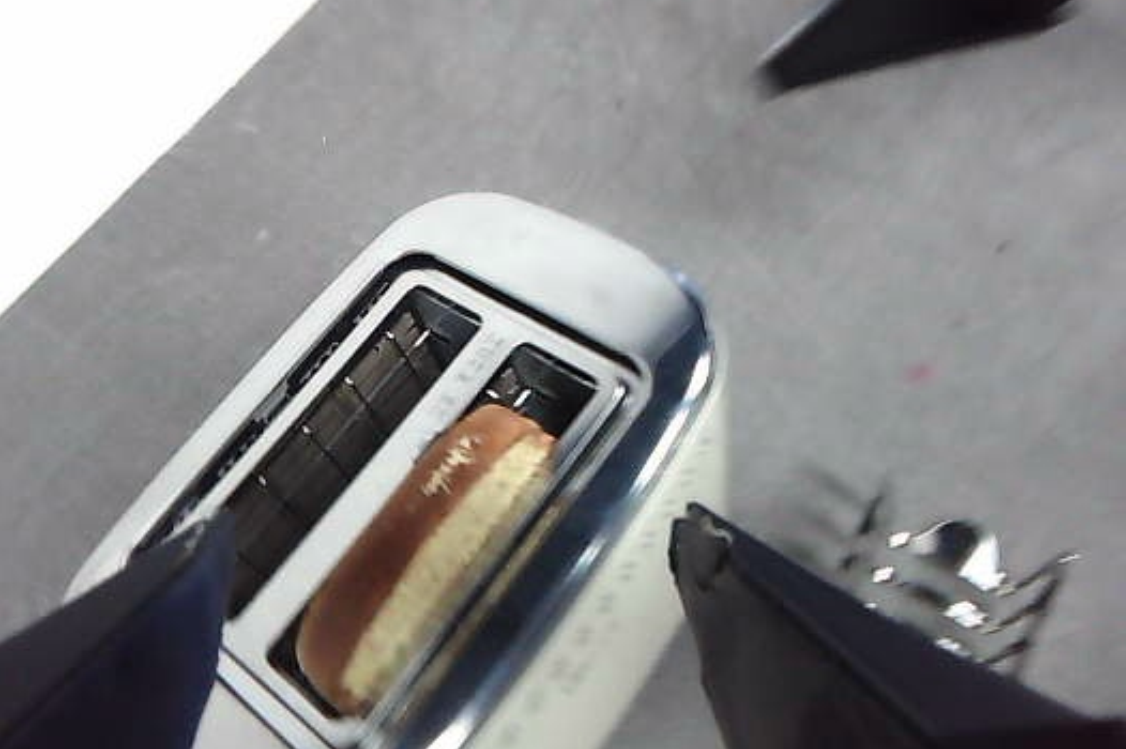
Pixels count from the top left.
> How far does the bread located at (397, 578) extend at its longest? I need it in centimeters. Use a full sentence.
The longest side of the bread located at (397, 578) is approximately 10.9 cm.
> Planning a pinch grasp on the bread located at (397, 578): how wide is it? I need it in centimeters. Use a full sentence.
To fit around the bread located at (397, 578), the fingers should spread 4.0 cm.
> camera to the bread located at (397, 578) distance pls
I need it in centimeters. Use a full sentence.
In this image, the depth of the bread located at (397, 578) is roughly 31.4 cm.
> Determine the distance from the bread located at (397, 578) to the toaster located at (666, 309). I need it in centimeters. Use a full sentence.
The vector from the bread located at (397, 578) to the toaster located at (666, 309) has a length of 13.5 cm.
